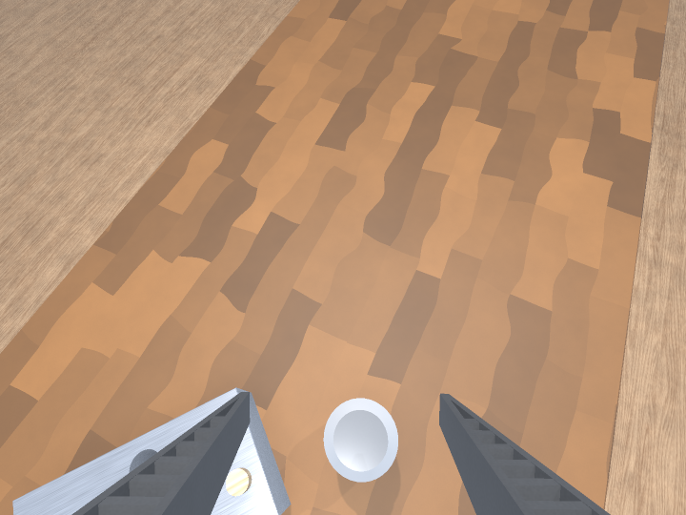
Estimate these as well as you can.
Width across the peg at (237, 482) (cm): 1.6
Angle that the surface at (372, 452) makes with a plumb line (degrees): 90
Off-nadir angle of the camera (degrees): 26
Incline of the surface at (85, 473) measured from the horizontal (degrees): 0
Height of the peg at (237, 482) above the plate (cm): 0.7
